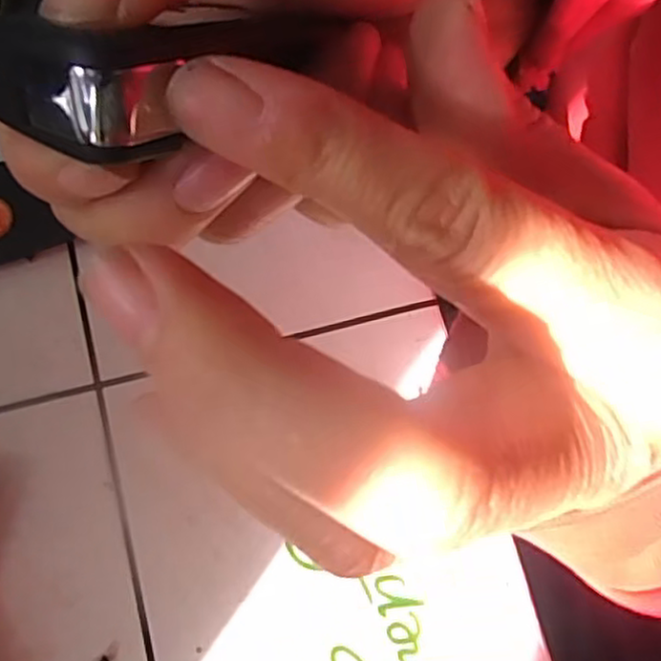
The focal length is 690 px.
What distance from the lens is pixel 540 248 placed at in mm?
98

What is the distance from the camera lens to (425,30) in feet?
0.360

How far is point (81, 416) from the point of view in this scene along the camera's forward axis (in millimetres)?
197

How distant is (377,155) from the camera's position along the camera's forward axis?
0.313 feet

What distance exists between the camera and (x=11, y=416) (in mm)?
194

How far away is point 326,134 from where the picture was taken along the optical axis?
0.093 m

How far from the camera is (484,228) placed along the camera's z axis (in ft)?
0.321

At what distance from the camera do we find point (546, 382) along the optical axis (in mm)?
103
